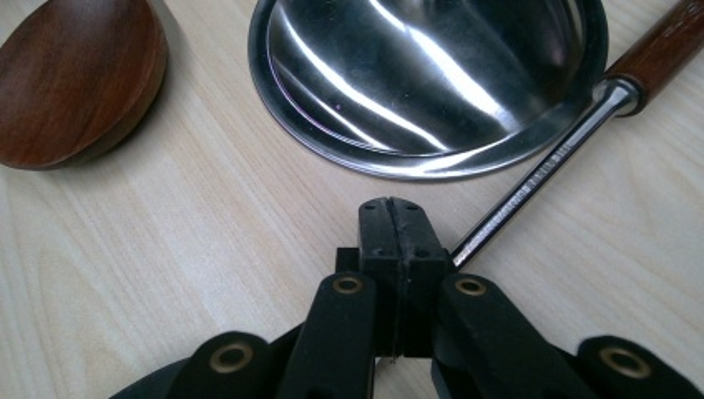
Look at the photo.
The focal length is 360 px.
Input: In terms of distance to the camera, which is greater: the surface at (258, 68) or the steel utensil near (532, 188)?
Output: the surface at (258, 68)
